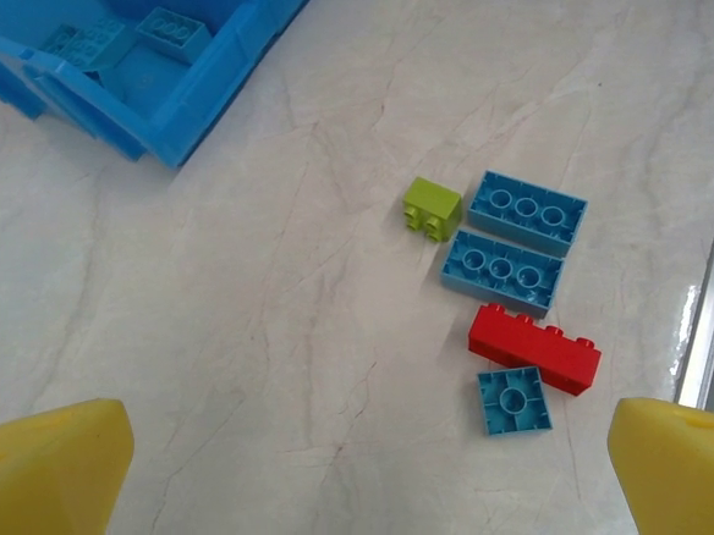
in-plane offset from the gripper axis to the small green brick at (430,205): Right 3.9 centimeters, down 3.5 centimeters.
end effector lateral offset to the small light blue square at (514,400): Right 7.7 centimeters.
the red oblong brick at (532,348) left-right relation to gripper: Right.
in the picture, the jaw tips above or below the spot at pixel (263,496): Above.
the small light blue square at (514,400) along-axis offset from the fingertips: 12.0 centimeters.
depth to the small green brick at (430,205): 29.1 centimeters.
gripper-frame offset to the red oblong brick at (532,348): Right 8.4 centimeters, down 8.3 centimeters, forward 12.8 centimeters.
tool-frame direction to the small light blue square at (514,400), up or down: Down.
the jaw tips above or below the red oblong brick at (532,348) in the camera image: Below.
